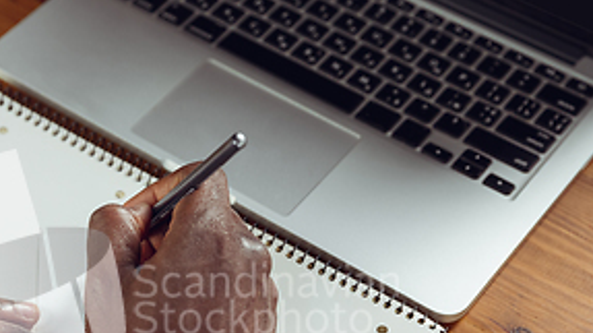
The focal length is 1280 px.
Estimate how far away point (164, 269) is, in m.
0.61
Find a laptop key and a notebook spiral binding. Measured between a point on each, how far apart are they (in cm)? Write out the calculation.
Laptop key: pixel (292, 71), depth ≈ 76.6 cm
Notebook spiral binding: pixel (153, 172), depth ≈ 74.2 cm
Offset across the image ≈ 10.4 cm
Depth offset = 76.6 − 74.2 = 2.4 cm
Total distance = √(offset across the image² + depth offset²) = √(10.4² + 2.4²) = 10.7 cm
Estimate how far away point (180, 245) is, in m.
0.61
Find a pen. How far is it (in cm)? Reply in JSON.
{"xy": [195, 178], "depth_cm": 63.5}
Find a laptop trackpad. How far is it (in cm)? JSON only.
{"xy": [267, 133], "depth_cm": 74.7}
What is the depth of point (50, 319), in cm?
63.7
